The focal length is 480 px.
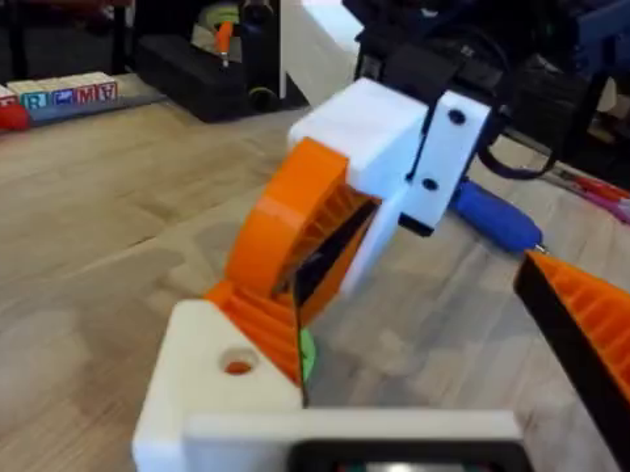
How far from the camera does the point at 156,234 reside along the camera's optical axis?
429 millimetres

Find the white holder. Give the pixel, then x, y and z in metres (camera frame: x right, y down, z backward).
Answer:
[211, 380], at (-0.024, 0.033, -0.108)

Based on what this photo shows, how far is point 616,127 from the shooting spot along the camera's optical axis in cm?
168.8

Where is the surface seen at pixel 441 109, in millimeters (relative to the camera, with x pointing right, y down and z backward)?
(48, -48, -184)

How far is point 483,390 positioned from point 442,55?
28.5cm

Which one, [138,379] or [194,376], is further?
[138,379]

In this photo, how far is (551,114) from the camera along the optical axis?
5.428 feet

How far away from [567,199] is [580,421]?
0.46 metres

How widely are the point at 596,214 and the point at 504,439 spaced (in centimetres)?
76.9

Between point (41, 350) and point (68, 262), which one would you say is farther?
point (68, 262)

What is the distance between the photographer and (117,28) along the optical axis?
250.0 cm

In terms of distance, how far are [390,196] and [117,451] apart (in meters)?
0.21

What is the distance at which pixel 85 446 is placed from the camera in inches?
10.42

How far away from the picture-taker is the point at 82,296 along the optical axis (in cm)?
34.9

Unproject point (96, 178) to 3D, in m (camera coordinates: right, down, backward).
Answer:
(-0.220, -0.057, -0.474)

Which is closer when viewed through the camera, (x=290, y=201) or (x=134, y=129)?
(x=290, y=201)

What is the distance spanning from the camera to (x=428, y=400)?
0.36 metres

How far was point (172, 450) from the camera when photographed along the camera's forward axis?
0.314 ft
